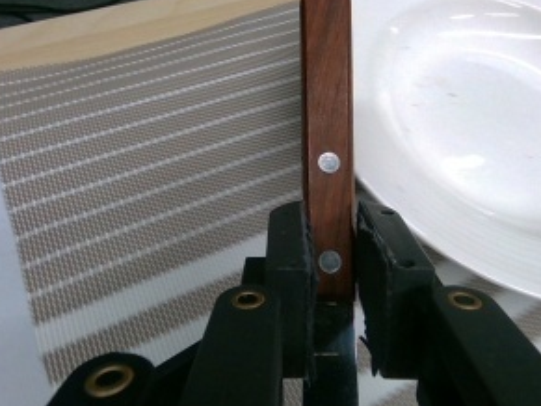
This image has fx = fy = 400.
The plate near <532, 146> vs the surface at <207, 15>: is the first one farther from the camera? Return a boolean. False
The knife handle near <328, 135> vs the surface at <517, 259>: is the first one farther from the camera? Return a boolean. False
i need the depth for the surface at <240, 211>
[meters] Looks like 0.178 m.
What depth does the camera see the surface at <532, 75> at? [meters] 0.219 m, roughly.
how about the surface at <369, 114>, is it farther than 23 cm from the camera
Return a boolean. False
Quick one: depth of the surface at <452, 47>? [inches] It's 8.8 in away.
